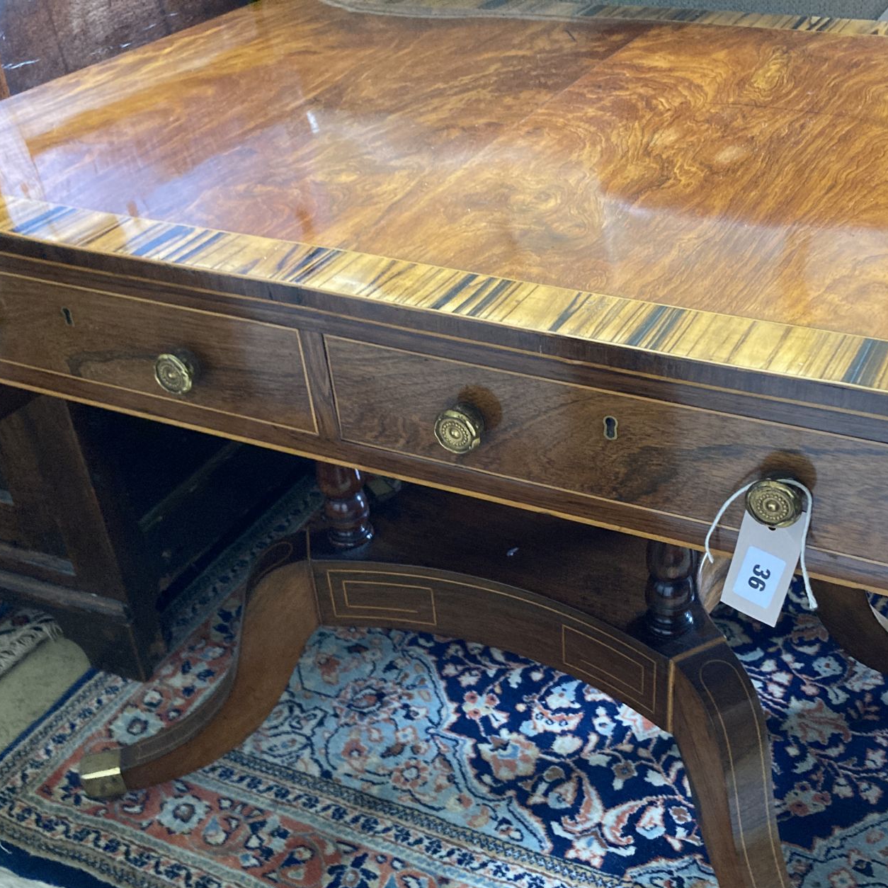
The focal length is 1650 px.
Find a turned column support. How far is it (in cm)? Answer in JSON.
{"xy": [668, 588], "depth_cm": 117.5}
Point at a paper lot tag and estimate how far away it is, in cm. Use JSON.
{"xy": [763, 568], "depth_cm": 93.5}
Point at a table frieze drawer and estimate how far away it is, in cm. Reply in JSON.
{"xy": [658, 454], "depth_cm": 93.5}
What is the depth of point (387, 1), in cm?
138.3
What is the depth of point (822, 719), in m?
1.481
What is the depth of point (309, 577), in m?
1.295
